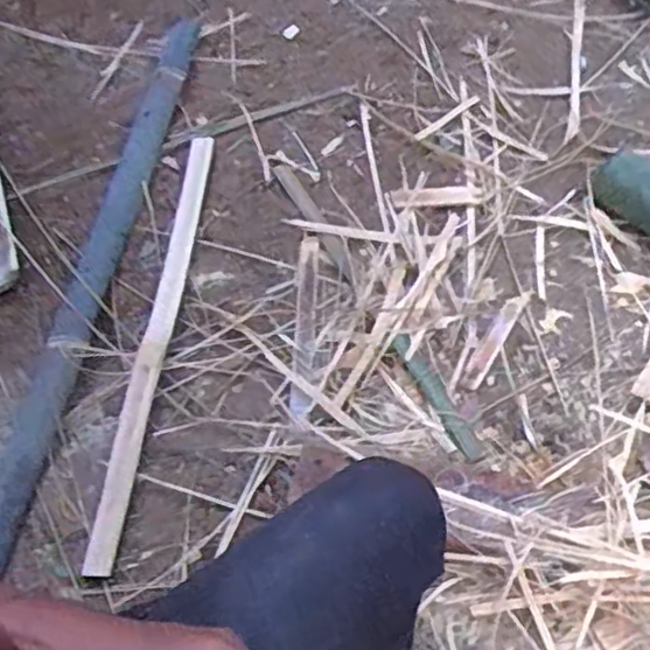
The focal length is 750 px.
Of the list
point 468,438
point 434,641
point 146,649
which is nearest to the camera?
point 146,649

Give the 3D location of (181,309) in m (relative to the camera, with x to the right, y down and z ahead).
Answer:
(-0.182, -0.018, 0.971)

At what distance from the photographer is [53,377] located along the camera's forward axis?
0.925 meters

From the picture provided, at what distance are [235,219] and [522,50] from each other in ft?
1.927

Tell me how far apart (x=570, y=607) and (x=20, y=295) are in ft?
2.489

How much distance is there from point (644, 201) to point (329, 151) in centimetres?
44.4

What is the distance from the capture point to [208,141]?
43.82 inches

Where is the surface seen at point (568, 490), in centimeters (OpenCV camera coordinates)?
(27.0, 18.3, 80.3)

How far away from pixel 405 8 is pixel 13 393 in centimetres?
87.6

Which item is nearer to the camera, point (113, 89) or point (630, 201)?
point (630, 201)

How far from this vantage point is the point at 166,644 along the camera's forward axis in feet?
1.248

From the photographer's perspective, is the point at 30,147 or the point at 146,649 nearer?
the point at 146,649

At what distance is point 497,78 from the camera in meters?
1.202

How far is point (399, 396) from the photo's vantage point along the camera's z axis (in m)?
0.898

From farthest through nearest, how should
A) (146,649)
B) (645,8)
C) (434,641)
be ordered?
1. (645,8)
2. (434,641)
3. (146,649)

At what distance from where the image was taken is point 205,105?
3.831ft

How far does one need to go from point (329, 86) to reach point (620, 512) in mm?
753

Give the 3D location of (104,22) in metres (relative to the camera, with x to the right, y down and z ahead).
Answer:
(-0.383, -0.526, 1.368)

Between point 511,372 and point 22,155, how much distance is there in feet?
2.622

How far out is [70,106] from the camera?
1173 mm

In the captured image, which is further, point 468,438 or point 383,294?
point 383,294

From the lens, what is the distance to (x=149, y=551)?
2.639ft

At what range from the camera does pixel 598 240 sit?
1025 mm
